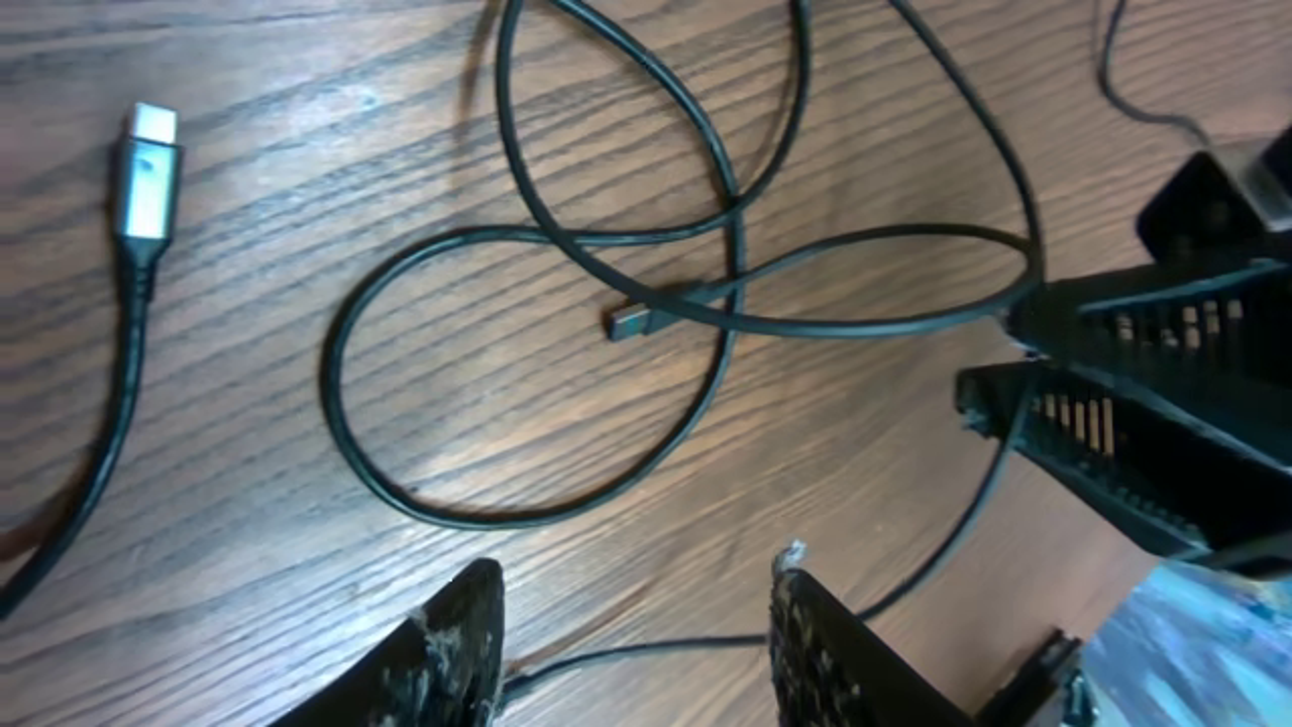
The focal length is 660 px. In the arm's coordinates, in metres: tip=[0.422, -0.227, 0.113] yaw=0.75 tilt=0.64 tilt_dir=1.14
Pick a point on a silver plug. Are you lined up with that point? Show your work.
Silver plug: pixel (148, 172)
Spot straight below the gripper: (413, 401)
Gap right in the picture ≈ -0.055 m
Gap up in the picture ≈ 0.062 m
Picture right, in the arm's axes = (cos(yaw), sin(yaw)) = (cos(0.75), sin(0.75)) = (0.732, 0.682)
Picture up, in the arm's axes = (-sin(yaw), cos(yaw)) = (-0.682, 0.732)
Move = gap right × picture right + gap up × picture up = -0.055 × (0.732, 0.682) + 0.062 × (-0.682, 0.732) = (-0.083, 0.008) m
Target = tip + move = (0.422, -0.227) + (-0.083, 0.008) = (0.339, -0.219) m
Distance to move = √((-0.083)² + 0.008²) = 0.083 m
Lined up (within 0.02 m)? 0.083 ≥ 0.02, so no
